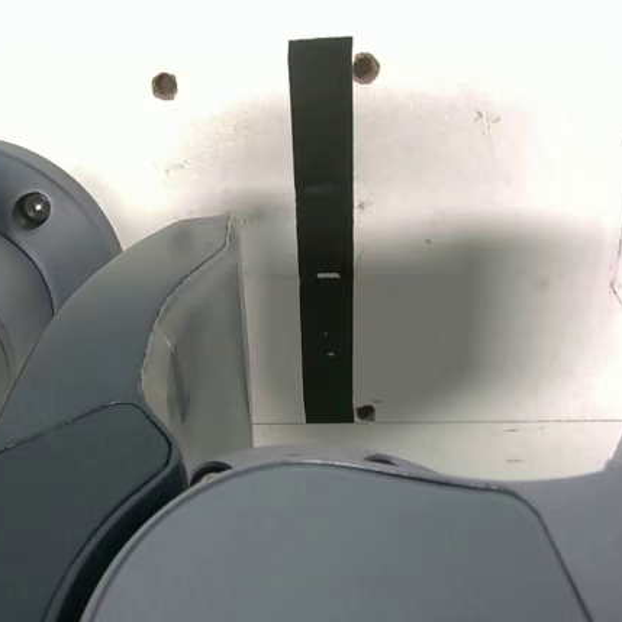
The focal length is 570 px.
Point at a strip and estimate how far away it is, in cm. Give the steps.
Location: (322, 216)
Edge pixels: (296, 229), (353, 229)
Apparent size = 353 - 296 = 57 px
Actual size ≈ 2.0 cm
Depth = focal length * actual size / apparent size = 570 * 2.0 / 57 = 20.0 cm
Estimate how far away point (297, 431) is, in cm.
24.1
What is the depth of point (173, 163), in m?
0.196
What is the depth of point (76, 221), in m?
0.197
